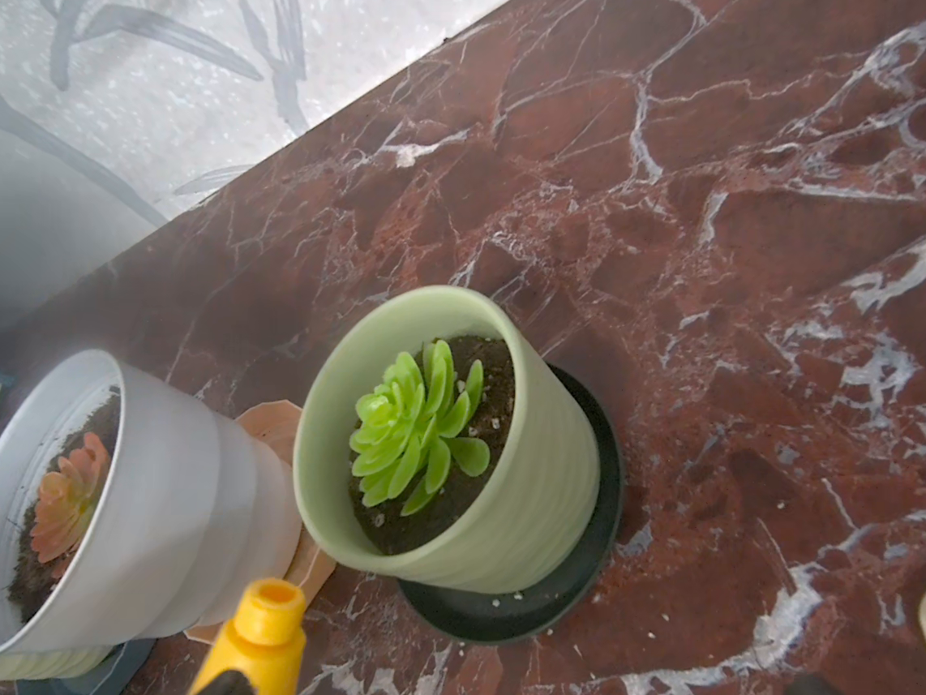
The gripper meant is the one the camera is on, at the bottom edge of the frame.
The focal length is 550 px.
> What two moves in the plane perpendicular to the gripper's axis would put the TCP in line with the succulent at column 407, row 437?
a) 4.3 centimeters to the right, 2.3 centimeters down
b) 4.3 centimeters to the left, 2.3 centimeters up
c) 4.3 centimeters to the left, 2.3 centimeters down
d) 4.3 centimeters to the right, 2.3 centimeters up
c) 4.3 centimeters to the left, 2.3 centimeters down
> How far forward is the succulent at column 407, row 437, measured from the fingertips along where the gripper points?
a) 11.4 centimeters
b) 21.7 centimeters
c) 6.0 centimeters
a) 11.4 centimeters
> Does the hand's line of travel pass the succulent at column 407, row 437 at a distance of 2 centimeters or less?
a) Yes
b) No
b) No
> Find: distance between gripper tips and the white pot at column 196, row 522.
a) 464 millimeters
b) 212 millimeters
b) 212 millimeters
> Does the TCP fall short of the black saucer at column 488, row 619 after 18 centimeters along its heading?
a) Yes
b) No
b) No
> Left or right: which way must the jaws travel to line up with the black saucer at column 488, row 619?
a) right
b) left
b) left
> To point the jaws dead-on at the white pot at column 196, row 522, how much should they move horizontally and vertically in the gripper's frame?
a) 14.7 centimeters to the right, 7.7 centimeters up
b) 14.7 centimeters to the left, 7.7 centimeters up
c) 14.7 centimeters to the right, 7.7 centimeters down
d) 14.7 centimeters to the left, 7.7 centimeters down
d) 14.7 centimeters to the left, 7.7 centimeters down
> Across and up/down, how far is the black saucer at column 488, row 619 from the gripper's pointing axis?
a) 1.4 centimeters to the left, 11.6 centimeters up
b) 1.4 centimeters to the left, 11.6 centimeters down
b) 1.4 centimeters to the left, 11.6 centimeters down
